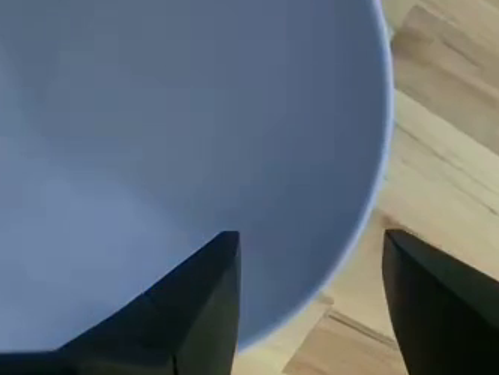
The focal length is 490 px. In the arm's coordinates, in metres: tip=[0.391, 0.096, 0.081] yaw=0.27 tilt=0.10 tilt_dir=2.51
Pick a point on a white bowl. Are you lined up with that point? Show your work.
White bowl: pixel (87, 69)
Where the gripper would land: (311, 157)
Gap right in the image: about -0.083 m
Gap up in the image: about 0.033 m
Image right, in the arm's axes = (cos(yaw), sin(yaw)) = (cos(0.27), sin(0.27)) = (0.964, 0.267)
Image up, in the arm's axes = (-sin(yaw), cos(yaw)) = (-0.267, 0.964)
Move = gap right * image right + gap up * image up = -0.083 * (0.964, 0.267) + 0.033 * (-0.267, 0.964) = (-0.089, 0.010) m
Goal = tip + move = (0.391, 0.096) + (-0.089, 0.010) = (0.302, 0.106) m
Distance to move = sqrt((-0.089)^2 + 0.010^2) = 0.090 m
Lined up (within 0.02 m)? 0.090 >= 0.02, so no
